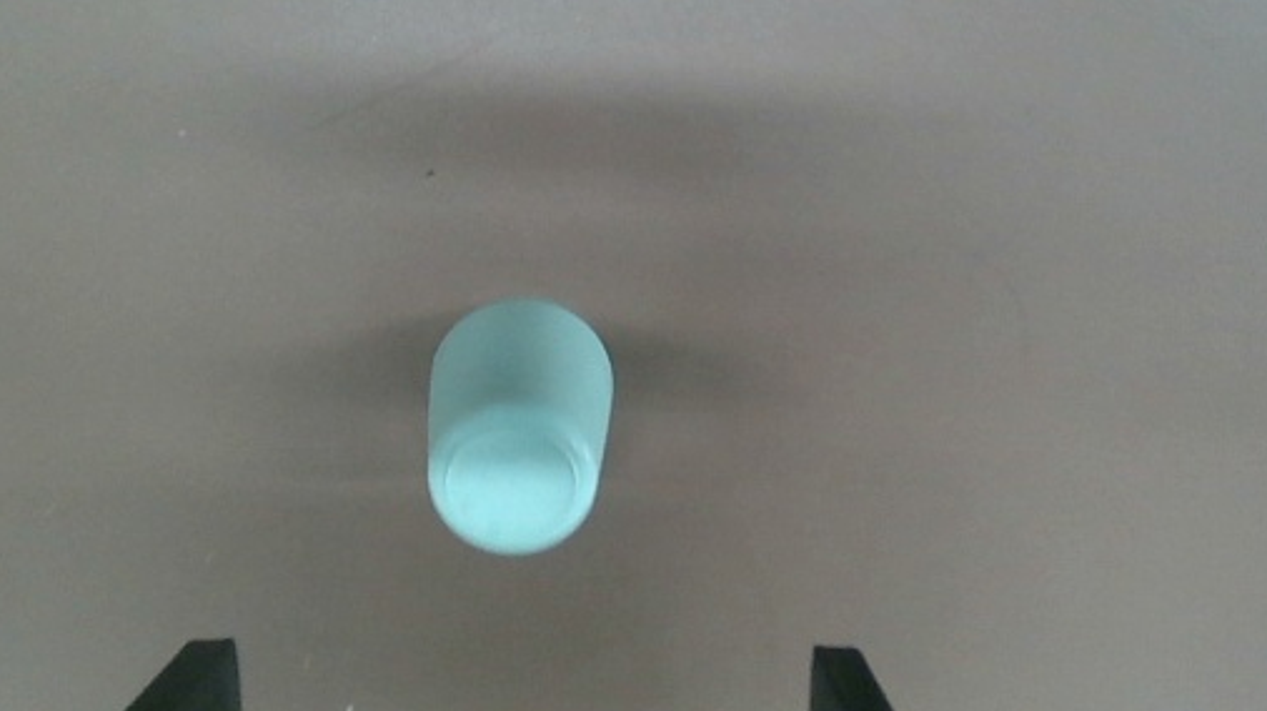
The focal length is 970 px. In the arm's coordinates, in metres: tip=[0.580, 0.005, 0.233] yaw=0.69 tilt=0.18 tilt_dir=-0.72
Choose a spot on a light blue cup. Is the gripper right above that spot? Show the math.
Light blue cup: at (524, 381)
Where the gripper would land: (548, 295)
Offset right in the image ~ -0.008 m
Offset up in the image ~ -0.011 m
Image right, in the arm's axes = (cos(yaw), sin(yaw)) = (cos(0.69), sin(0.69)) = (0.771, 0.637)
Image up, in the arm's axes = (-sin(yaw), cos(yaw)) = (-0.637, 0.771)
Move = offset right * image right + offset up * image up = -0.008 * (0.771, 0.637) + (-0.011) * (-0.637, 0.771) = (0.001, -0.014) m
Target = tip + move = (0.580, 0.005) + (0.001, -0.014) = (0.581, -0.009) m
Length of the move = sqrt(0.001**2 + (-0.014)**2) = 0.014 m
Lined up (within 0.02 m)? 0.014 < 0.02, so yes
